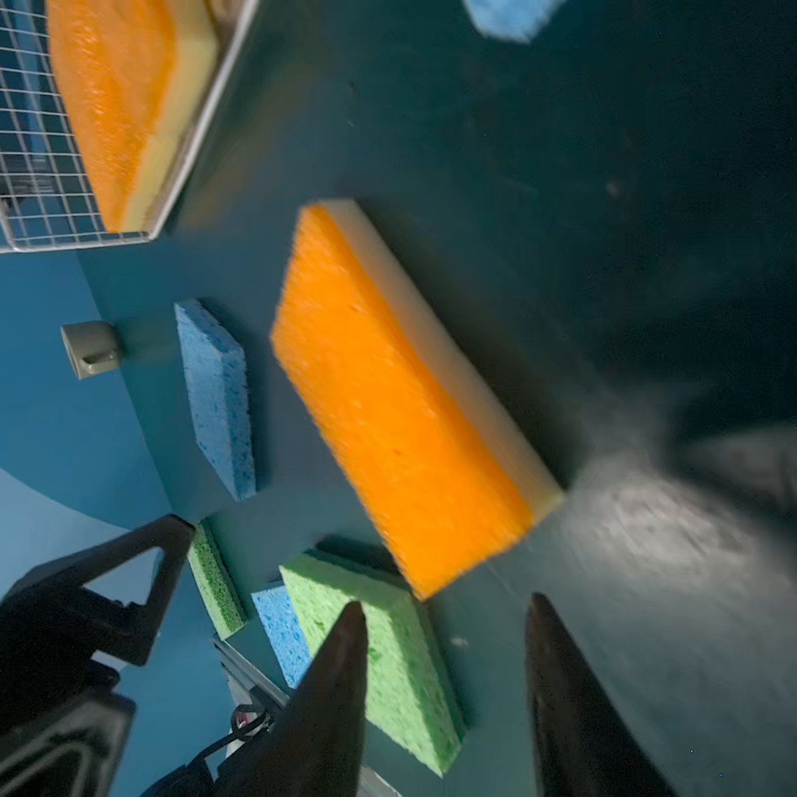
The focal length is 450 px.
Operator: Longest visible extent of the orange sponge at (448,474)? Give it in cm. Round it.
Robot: close to 11 centimetres
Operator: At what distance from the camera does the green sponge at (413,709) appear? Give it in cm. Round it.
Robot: About 19 centimetres.
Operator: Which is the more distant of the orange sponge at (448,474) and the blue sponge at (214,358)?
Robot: The more distant is the blue sponge.
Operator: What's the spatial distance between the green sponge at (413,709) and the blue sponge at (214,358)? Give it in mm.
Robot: Close to 210 millimetres.
